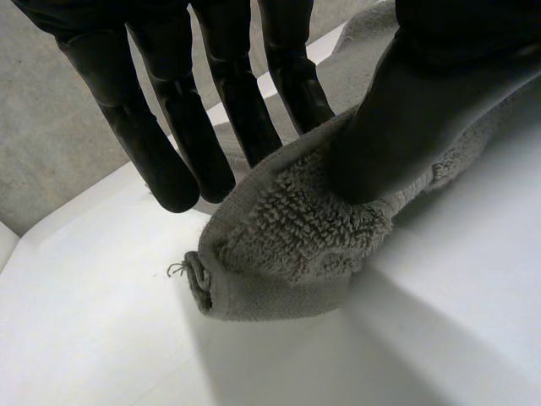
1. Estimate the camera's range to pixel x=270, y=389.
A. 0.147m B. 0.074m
A.
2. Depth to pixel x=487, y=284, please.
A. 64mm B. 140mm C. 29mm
B.
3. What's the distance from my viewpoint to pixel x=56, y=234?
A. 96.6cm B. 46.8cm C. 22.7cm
B.
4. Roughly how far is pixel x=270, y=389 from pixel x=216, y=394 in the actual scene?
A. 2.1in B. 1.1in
B.
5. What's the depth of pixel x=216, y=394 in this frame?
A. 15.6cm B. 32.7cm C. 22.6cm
A.
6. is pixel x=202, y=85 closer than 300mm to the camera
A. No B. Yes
A.
